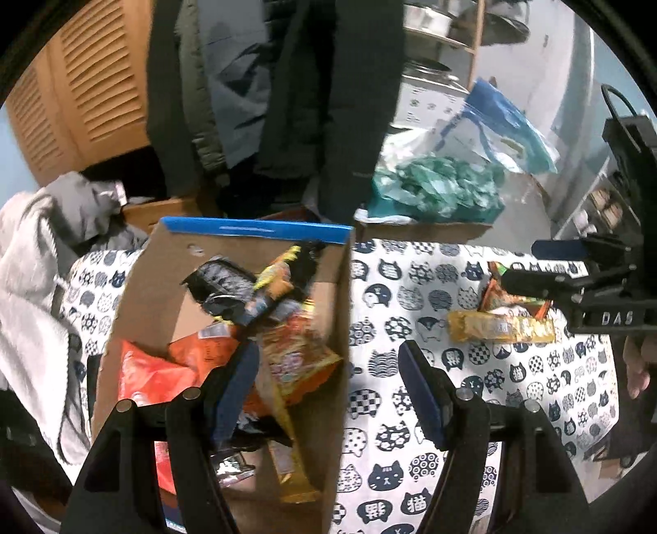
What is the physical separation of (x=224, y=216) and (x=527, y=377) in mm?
927

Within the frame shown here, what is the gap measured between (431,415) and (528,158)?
544 millimetres

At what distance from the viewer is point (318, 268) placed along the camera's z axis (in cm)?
31.1

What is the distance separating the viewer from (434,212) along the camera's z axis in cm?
42.0

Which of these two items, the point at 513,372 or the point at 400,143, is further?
the point at 400,143

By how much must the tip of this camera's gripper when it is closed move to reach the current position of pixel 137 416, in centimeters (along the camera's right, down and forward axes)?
(-6.6, 1.4, -7.2)

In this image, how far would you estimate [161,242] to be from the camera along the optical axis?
252 millimetres

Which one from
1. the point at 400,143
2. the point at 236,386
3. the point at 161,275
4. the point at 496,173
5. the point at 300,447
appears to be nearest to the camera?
the point at 236,386

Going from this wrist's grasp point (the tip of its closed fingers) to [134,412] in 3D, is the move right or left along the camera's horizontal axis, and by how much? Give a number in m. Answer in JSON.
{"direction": "left", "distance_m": 0.067}

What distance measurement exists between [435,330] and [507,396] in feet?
0.527

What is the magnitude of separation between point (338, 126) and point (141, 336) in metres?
0.407

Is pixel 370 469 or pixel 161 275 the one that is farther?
pixel 161 275

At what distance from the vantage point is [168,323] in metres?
0.278

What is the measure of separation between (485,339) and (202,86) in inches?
24.28

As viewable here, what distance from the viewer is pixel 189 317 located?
303 millimetres

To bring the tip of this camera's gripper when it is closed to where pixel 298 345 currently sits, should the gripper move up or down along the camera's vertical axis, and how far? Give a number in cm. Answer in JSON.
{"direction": "down", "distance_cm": 2.7}

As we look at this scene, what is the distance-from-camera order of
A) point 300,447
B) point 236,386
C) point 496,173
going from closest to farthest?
point 236,386 < point 300,447 < point 496,173

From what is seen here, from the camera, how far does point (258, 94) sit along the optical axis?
408 mm

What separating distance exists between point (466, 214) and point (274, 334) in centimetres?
47.6

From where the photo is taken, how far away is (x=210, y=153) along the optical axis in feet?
1.470

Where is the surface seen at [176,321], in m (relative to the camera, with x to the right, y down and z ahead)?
(-0.206, 0.061, 0.297)

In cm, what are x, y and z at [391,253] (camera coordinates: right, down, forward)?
(9.5, -3.5, 36.1)

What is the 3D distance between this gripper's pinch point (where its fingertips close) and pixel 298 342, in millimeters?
99

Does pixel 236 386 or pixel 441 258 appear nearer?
pixel 236 386

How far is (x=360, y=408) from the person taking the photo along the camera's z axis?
25.1cm

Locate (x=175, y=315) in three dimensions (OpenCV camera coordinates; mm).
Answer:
(-205, 52, 293)

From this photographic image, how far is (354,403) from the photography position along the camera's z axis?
256mm
